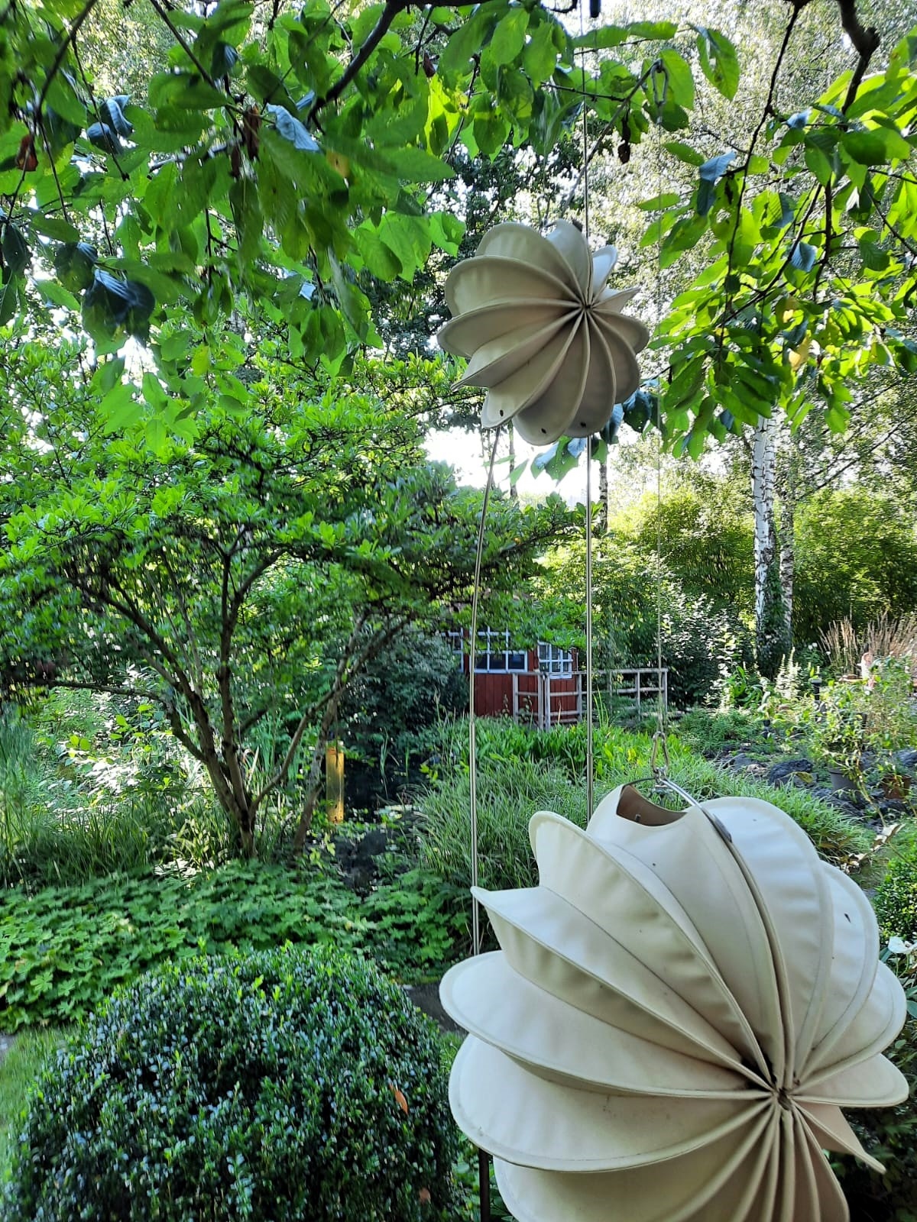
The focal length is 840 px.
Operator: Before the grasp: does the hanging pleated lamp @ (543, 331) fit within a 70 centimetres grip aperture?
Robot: Yep.
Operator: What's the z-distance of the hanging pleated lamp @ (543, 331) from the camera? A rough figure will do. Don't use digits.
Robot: One hundred twenty-two centimetres.
